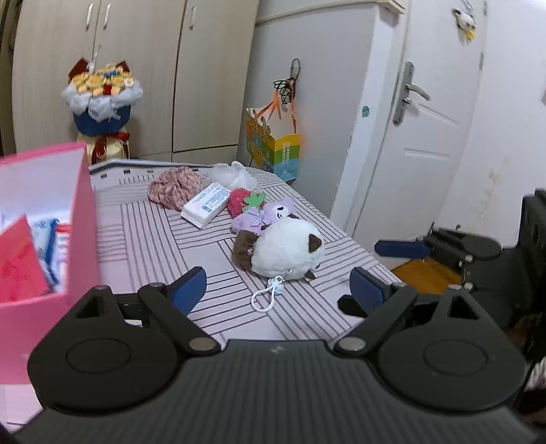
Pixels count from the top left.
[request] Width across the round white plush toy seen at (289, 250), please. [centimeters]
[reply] That'd be about 7.9 cm.
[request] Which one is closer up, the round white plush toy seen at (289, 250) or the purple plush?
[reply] The round white plush toy is nearer.
